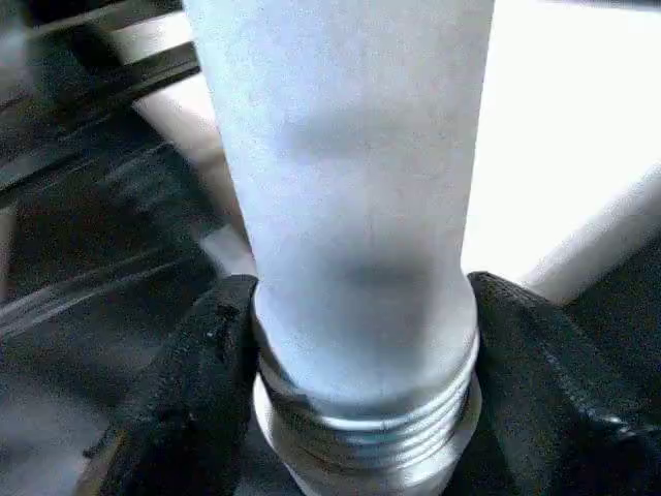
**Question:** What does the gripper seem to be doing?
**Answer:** Gripping or handling an object

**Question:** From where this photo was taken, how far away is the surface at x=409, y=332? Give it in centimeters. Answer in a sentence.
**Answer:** The z-distance from the camera to the surface at x=409, y=332 is 7.2 cm.

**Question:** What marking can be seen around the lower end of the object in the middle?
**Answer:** Ridged, thread-like rings

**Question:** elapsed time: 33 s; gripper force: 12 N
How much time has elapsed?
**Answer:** 33 s

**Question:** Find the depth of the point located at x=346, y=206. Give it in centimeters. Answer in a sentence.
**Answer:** The point located at x=346, y=206 lies at roughly 5.8 cm from the camera.

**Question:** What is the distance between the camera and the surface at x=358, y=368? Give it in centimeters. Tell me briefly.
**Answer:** The depth at the surface at x=358, y=368 is 7.4 cm.

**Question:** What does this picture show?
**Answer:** A close-up of a pale, smooth cylindrical object with ridged rings near its lower end, between two dark gripper fingers, against a blurry background.

